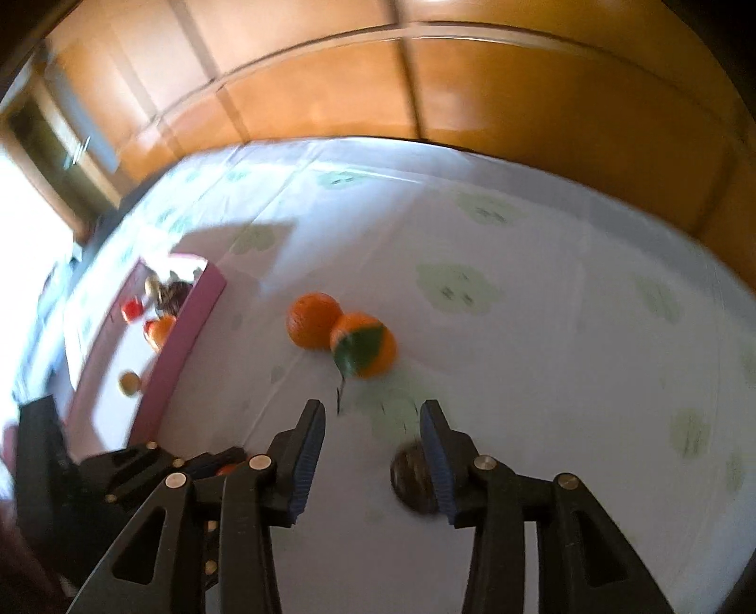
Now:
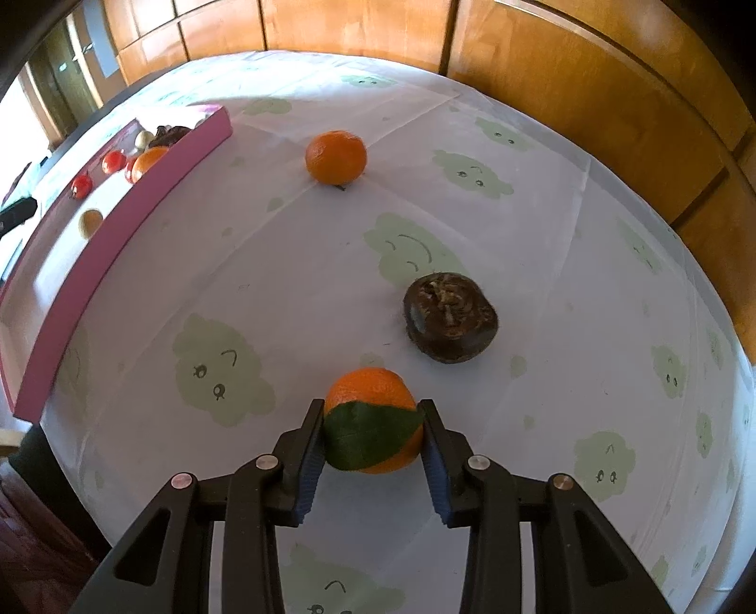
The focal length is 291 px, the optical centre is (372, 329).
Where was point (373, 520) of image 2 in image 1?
out of view
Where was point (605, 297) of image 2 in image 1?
[611, 390]
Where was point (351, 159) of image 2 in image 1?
[329, 326]
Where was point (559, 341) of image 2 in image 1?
[552, 463]
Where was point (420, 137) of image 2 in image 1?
[401, 251]
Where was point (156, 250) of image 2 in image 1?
[191, 417]
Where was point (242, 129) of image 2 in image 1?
[235, 275]
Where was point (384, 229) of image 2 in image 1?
[374, 389]
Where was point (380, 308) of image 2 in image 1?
[376, 470]
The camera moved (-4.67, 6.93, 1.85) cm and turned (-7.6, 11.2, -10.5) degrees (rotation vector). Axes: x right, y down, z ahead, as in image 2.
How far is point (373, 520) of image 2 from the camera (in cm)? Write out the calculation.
In image 1: out of view, so can't triangulate
Estimated depth: about 10.9 cm
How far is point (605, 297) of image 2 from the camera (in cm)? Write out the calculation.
In image 1: (611, 390)
Lens distortion: too large to triangulate
Estimated depth: about 16.0 cm
